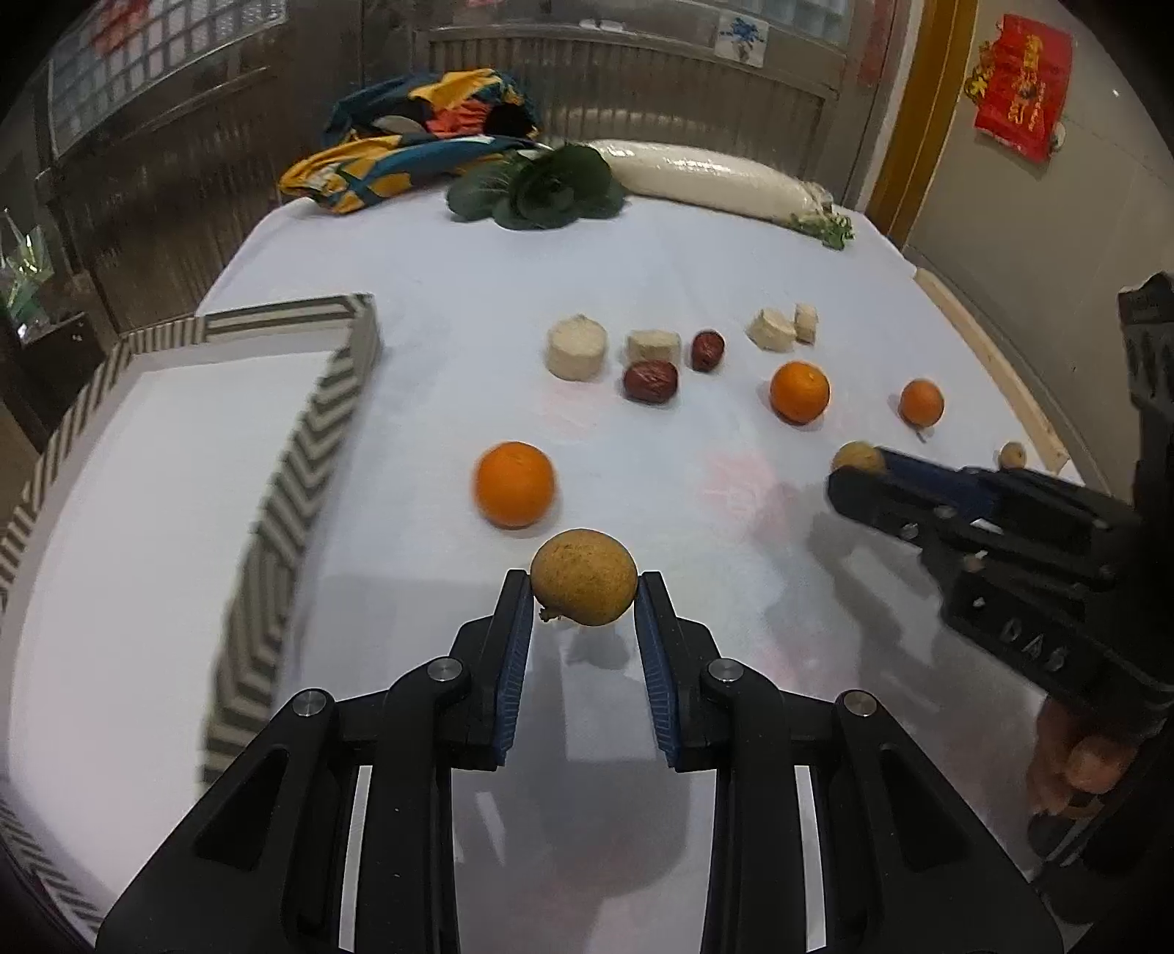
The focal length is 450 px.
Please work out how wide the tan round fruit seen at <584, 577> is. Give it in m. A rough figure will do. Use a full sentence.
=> The tan round fruit seen at <584, 577> measures 0.03 m across.
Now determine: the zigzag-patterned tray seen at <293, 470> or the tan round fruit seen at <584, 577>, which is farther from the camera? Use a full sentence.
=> Of the zigzag-patterned tray seen at <293, 470> and the tan round fruit seen at <584, 577>, the one sitting further away is the zigzag-patterned tray.
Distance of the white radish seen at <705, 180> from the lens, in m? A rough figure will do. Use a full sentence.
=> The white radish seen at <705, 180> is at a depth of 0.40 m.
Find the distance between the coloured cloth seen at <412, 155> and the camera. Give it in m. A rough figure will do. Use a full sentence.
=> The estimated depth of the coloured cloth seen at <412, 155> from the camera is 0.36 m.
